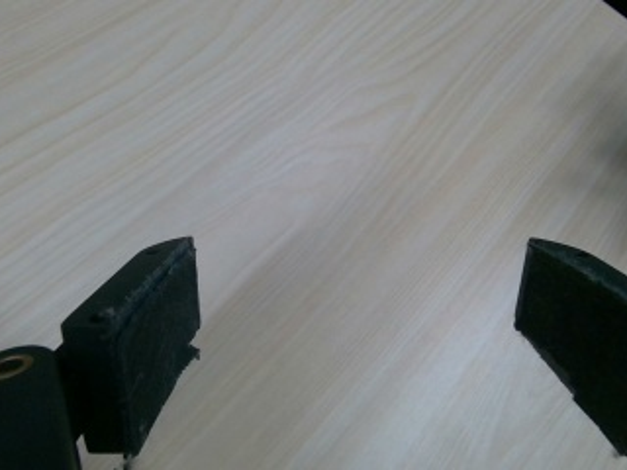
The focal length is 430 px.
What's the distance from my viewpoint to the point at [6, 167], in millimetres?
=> 228 millimetres, roughly.
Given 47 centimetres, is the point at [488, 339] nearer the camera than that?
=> Yes
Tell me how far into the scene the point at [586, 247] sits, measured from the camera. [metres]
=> Roughly 0.268 metres.
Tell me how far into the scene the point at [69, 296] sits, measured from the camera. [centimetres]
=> Somewhere near 21.0 centimetres.
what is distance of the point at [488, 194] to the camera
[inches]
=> Estimated at 10.7 inches.
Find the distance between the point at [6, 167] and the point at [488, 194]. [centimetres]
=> Roughly 28.0 centimetres.
